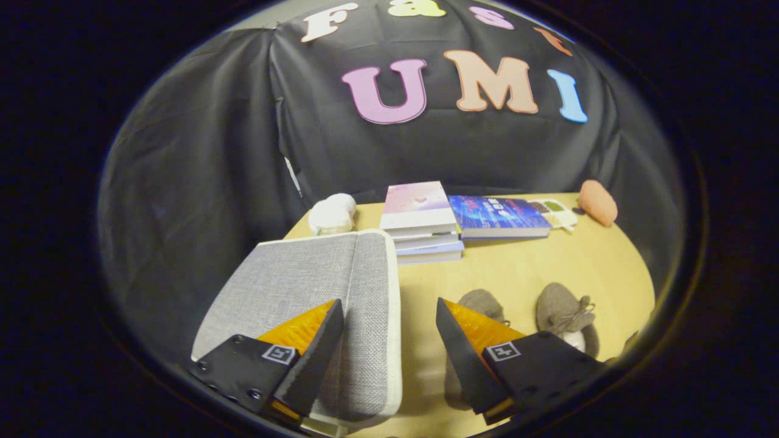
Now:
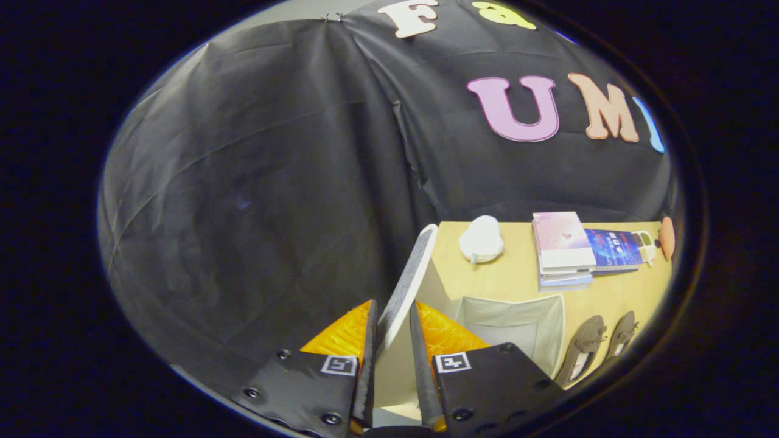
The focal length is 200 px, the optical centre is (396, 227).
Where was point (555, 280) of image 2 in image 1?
[408, 248]
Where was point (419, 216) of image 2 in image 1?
[289, 201]
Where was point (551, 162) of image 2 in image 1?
[420, 141]
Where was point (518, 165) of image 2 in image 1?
[384, 147]
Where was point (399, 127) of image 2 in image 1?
[276, 119]
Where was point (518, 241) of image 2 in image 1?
[376, 219]
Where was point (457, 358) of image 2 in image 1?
on the gripper
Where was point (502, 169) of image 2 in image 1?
[368, 152]
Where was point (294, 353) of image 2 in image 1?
on the gripper
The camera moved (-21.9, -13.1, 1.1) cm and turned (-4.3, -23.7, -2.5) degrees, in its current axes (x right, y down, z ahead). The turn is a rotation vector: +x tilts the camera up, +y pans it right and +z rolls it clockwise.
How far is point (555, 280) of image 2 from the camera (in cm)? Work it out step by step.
Same point in image 1: (408, 248)
Lens distortion: too large to triangulate
Depth by eye: about 36.4 cm
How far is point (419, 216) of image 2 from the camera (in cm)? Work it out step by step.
Same point in image 1: (289, 201)
Lens distortion: too large to triangulate
Depth by eye: about 88.9 cm
